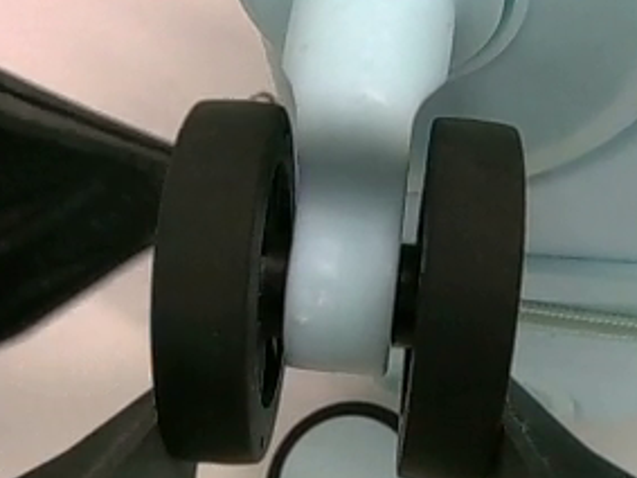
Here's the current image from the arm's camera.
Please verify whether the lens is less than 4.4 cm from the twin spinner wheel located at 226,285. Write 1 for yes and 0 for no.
0

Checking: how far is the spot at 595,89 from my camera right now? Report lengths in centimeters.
14.5 cm

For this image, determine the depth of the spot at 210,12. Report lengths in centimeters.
44.5 cm

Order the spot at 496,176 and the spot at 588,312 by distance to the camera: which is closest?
The spot at 496,176

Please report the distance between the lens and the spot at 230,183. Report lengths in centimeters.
11.1 cm

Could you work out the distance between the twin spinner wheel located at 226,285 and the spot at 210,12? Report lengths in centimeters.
35.9 cm

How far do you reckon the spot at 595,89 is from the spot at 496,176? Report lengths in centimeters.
4.4 cm

